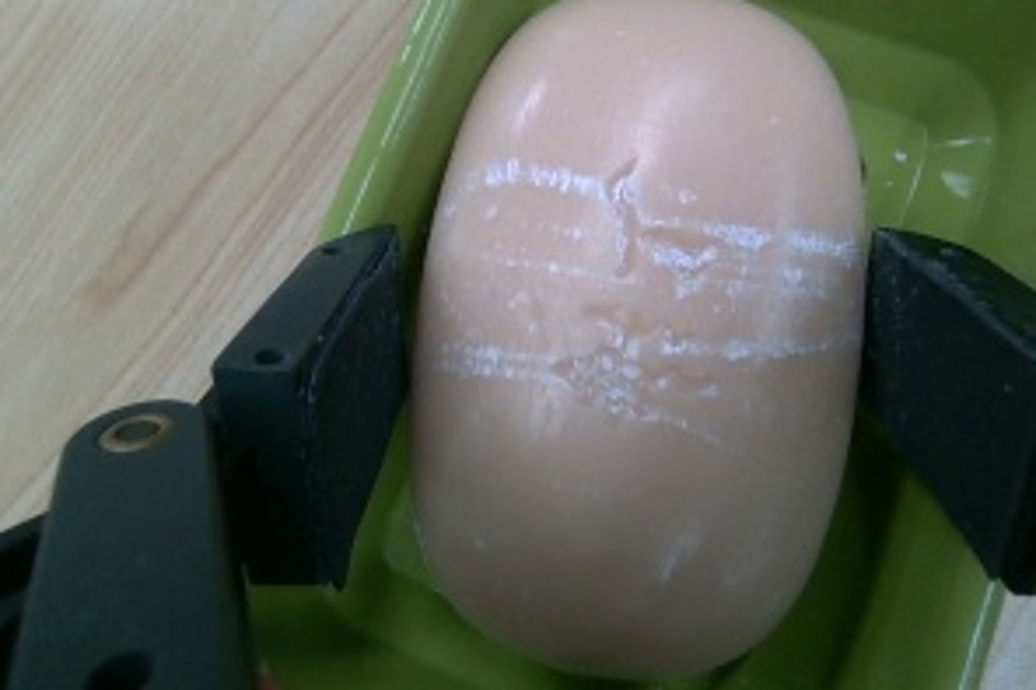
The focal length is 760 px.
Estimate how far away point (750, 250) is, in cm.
7.9
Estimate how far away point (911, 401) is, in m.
0.082
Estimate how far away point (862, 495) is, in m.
0.098
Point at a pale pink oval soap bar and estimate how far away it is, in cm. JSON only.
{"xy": [645, 267], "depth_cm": 7.7}
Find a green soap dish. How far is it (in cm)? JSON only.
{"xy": [974, 33], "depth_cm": 10.8}
